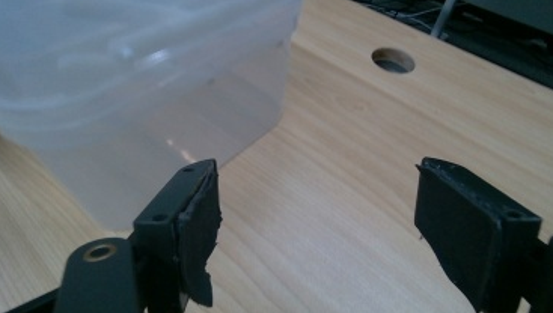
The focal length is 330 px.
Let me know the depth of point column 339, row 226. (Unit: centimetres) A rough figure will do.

Roughly 23 cm from the viewpoint.

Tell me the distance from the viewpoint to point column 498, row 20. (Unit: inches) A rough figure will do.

It's about 66 in away.

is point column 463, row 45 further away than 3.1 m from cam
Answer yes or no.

No

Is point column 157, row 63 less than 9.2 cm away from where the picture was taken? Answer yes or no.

No

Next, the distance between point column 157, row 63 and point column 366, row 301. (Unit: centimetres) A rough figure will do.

About 18 cm, straight-line.

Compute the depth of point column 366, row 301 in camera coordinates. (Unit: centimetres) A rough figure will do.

Estimated at 20 cm.

